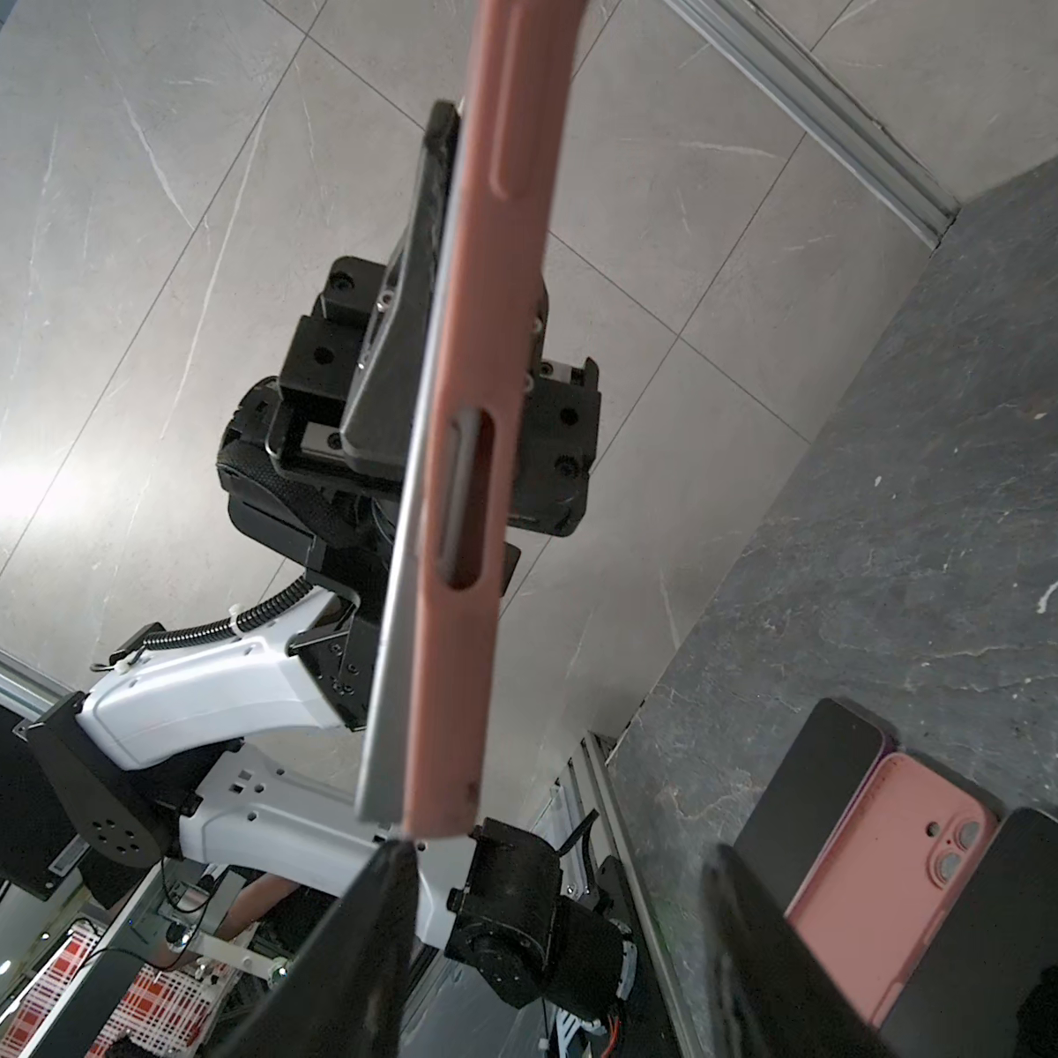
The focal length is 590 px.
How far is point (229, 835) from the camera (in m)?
0.391
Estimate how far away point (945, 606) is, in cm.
37.7
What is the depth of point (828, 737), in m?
0.390
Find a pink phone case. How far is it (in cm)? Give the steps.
Location: (877, 894)
Opposite edges: (823, 850), (942, 920)
Span in pixels = √((942 − 823)² + (920 − 850)²) = 138 px
Actual span ≈ 7.2 cm
Distance from the camera = focal length × actual span ÷ span in pixels = 590 × 7.2 ÷ 138 = 30.8 cm
